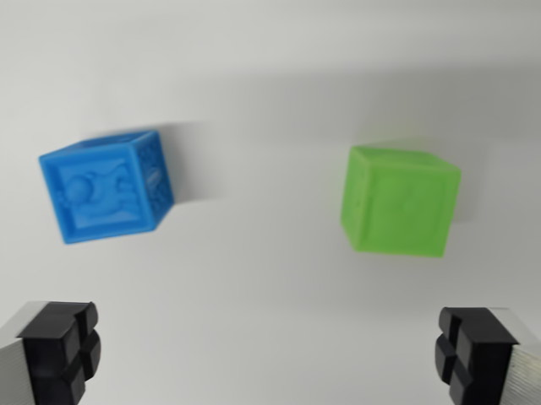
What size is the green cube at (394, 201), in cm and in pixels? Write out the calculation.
Actual size ~ 7.0 cm
Opposite edges: (343, 197), (453, 206)
Size in the image = sqrt((453 - 343)**2 + (206 - 197)**2) = 110 px
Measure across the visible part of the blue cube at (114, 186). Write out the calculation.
Actual size ~ 7.1 cm
Opposite edges: (52, 201), (167, 174)
Size in the image = sqrt((167 - 52)**2 + (201 - 174)**2) = 118 px
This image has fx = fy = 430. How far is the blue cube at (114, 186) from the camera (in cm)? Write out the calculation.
Distance from the camera = focal length * actual size / size in the image = 430 * 7.1 / 118 = 25.9 cm
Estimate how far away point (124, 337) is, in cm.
32.9
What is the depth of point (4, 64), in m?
0.274
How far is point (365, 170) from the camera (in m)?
0.244
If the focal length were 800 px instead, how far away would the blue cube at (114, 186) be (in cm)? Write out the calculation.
Distance from the camera = focal length * actual size / size in the image = 800 * 7.1 / 118 = 48.1 cm
